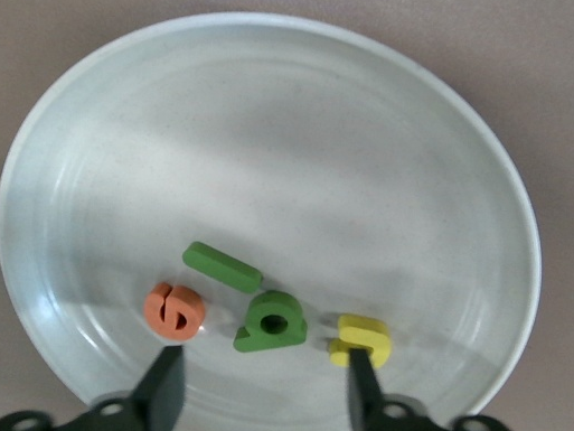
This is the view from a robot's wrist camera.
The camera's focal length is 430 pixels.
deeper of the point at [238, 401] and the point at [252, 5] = point at [238, 401]
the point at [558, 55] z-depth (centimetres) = 13.7
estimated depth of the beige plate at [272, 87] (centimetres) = 14.8
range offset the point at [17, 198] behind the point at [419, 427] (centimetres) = 4.7
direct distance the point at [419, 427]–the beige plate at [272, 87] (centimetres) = 11.2
